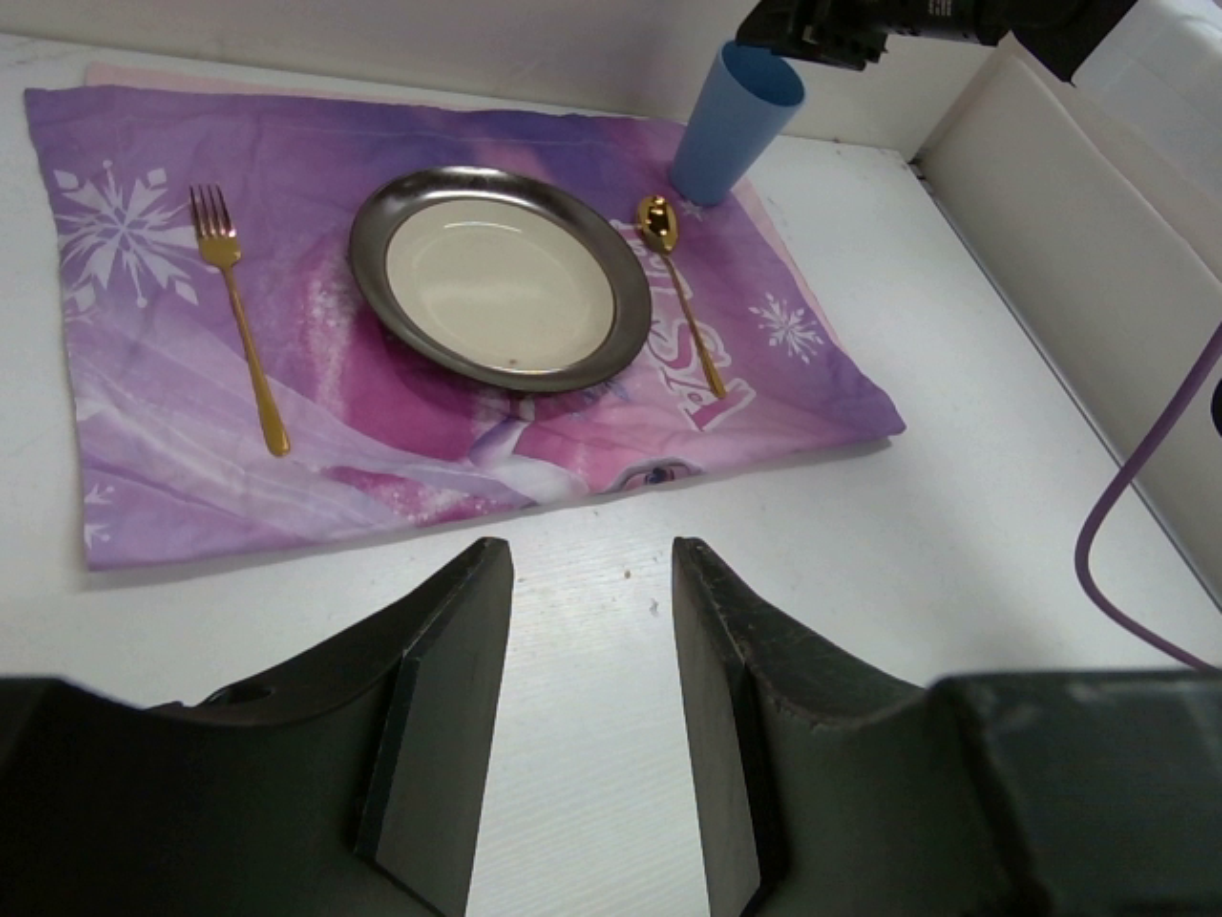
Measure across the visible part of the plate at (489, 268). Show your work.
Physical span ≈ 21.9 cm
Opposite edges: (353, 229), (647, 327)
Span in the image = √((647 − 353)² + (327 − 229)²) = 310 px
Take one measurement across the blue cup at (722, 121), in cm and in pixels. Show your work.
Physical span ≈ 7.3 cm
Opposite edges: (695, 106), (766, 146)
Span in the image = √((766 − 695)² + (146 − 106)²) = 81 px
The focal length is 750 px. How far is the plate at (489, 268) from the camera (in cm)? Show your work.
Distance from the camera = focal length × physical span ÷ span in the image = 750 × 21.9 ÷ 310 = 53.0 cm
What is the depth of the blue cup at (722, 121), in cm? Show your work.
Distance from the camera = focal length × physical span ÷ span in the image = 750 × 7.3 ÷ 81 = 67.6 cm
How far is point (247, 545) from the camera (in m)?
0.39
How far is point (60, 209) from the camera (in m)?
0.47
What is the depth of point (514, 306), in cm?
55.3
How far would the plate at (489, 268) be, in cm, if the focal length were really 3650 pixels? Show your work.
Distance from the camera = focal length × physical span ÷ span in the image = 3650 × 21.9 ÷ 310 = 257.9 cm
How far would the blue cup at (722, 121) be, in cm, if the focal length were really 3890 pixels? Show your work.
Distance from the camera = focal length × physical span ÷ span in the image = 3890 × 7.3 ÷ 81 = 350.6 cm
